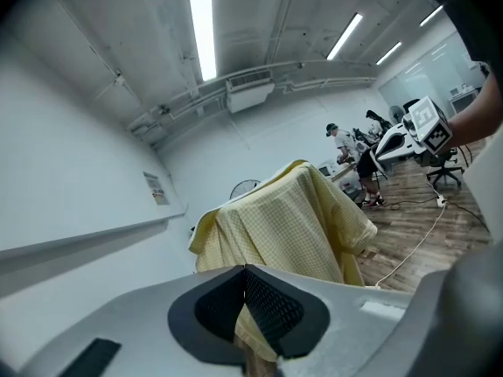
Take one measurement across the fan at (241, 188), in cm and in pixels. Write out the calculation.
Physical size ≈ 60.4 cm
Opposite edges: (230, 194), (258, 180)
Size in the image = √((258 − 230)² + (194 − 180)²) = 31 px
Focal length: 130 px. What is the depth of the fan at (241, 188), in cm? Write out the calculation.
Depth = focal length × physical size ÷ size in the image = 130 × 60.4 ÷ 31 = 253.3 cm
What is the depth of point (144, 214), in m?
1.320
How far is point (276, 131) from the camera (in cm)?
298.9
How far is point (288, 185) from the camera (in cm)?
26.0
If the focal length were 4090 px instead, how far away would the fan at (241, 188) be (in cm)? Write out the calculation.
Depth = focal length × physical size ÷ size in the image = 4090 × 60.4 ÷ 31 = 7968.9 cm
